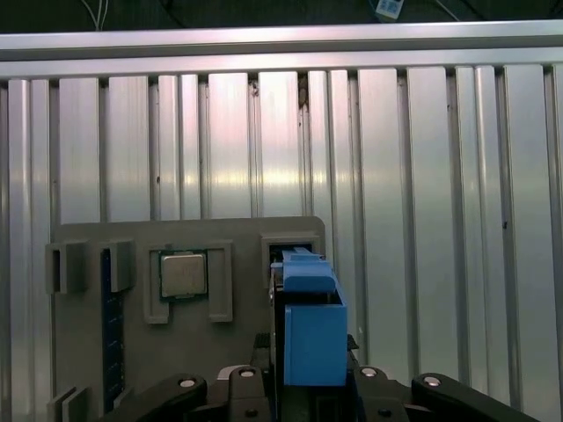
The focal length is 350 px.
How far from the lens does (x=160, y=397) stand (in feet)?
0.321

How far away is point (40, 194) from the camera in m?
0.275

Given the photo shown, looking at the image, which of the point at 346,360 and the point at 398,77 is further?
the point at 398,77

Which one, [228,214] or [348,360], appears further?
[228,214]

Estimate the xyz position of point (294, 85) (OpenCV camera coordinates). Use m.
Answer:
(0.012, -0.104, 0.280)

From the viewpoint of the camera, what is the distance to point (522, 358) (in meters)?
0.274

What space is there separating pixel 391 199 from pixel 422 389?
0.190 metres

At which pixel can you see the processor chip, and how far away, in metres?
[183,275], 0.255 metres

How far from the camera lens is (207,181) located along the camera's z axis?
279 millimetres

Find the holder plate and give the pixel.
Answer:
(89, 238)

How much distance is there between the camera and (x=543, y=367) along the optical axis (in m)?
0.274

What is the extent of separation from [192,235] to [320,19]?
1097 mm

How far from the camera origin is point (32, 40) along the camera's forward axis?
278 mm

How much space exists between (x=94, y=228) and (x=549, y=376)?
0.375m

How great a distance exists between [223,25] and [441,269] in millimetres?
1116

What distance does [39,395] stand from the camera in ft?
0.883

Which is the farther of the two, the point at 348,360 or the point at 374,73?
the point at 374,73

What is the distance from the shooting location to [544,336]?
10.82 inches

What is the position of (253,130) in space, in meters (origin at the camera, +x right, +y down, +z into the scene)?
(-0.021, -0.068, 0.281)
